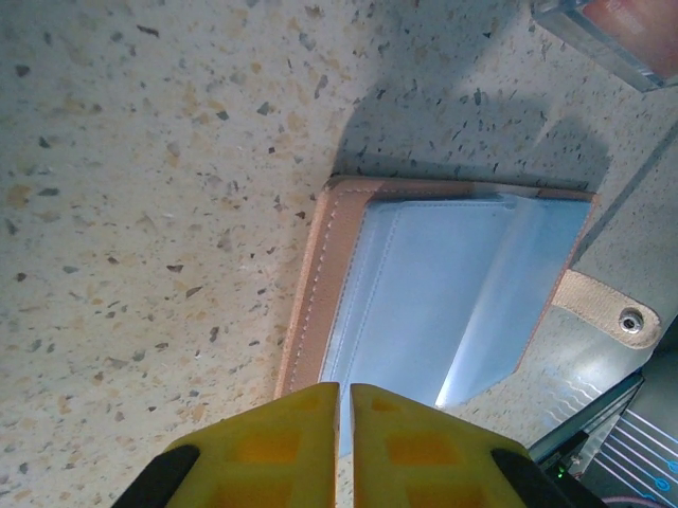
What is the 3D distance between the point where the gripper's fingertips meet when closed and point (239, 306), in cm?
3.4

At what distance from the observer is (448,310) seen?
0.141 meters

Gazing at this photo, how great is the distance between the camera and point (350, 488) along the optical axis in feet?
0.606

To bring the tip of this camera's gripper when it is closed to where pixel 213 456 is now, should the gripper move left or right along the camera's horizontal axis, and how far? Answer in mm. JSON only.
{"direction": "left", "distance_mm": 20}

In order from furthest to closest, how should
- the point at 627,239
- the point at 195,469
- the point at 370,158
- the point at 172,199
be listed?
1. the point at 627,239
2. the point at 370,158
3. the point at 172,199
4. the point at 195,469

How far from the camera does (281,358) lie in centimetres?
11.8

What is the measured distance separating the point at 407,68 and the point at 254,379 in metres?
0.091

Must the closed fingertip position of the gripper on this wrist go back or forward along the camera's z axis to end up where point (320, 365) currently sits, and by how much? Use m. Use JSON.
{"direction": "forward", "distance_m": 0.023}

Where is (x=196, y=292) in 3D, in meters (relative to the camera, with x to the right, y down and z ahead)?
(-0.032, 0.009, 0.092)

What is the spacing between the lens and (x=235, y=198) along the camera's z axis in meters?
0.087

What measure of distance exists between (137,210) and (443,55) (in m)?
0.081

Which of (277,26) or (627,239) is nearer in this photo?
(277,26)

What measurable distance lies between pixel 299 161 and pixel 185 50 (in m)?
0.032

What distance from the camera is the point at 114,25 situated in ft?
0.204

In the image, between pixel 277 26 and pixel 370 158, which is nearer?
pixel 277 26

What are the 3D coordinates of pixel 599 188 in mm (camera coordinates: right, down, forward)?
(128, -32, 201)

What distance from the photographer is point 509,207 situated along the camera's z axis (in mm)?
134

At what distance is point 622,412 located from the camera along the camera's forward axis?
0.654 meters

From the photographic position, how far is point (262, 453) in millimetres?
70

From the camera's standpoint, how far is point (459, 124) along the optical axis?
0.389 ft

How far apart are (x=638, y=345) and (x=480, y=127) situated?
0.142 m

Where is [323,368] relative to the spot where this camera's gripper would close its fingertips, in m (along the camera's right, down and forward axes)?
(-0.006, -0.001, 0.025)

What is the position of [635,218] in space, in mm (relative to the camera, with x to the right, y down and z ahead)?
(186, -22, 256)

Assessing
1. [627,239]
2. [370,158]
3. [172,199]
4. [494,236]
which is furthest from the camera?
[627,239]

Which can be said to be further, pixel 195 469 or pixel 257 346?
pixel 257 346

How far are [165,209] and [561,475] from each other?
0.512 metres

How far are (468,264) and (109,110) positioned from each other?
0.108 meters
